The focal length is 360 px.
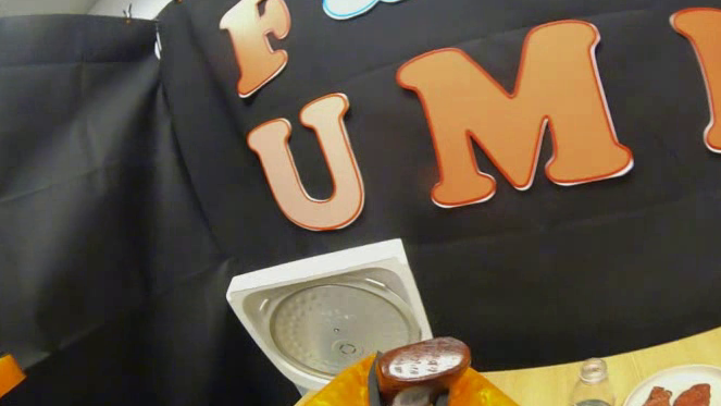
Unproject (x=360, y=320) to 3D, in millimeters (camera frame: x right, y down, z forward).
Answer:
(-3, 159, 394)

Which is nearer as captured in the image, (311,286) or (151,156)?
(311,286)

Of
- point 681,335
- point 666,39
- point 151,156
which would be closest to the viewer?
point 666,39

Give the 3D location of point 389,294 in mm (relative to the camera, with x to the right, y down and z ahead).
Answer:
(31, 115, 373)

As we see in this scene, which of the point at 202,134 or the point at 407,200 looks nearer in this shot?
the point at 407,200

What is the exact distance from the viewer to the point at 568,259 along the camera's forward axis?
52.4 centimetres

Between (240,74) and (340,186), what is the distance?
428 mm

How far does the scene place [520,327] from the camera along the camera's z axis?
0.60 metres

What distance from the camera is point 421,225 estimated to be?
2.122 feet

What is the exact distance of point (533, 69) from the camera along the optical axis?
0.47 metres

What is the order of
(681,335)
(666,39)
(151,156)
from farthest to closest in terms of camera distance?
(151,156) > (681,335) > (666,39)

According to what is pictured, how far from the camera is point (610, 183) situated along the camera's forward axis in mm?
460

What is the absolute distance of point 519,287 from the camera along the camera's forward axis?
580mm

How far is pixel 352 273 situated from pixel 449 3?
53.6 cm

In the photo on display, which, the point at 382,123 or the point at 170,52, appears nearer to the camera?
the point at 382,123

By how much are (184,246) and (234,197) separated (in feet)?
0.72

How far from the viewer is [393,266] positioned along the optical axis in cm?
35.6

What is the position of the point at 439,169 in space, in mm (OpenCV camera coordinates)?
(138, -67, 595)

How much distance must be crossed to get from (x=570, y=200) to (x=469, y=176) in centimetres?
18.2

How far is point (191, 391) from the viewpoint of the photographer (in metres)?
0.73

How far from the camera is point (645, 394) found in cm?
30.7

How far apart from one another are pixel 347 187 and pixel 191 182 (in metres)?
0.56

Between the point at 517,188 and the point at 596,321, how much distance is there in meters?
0.34
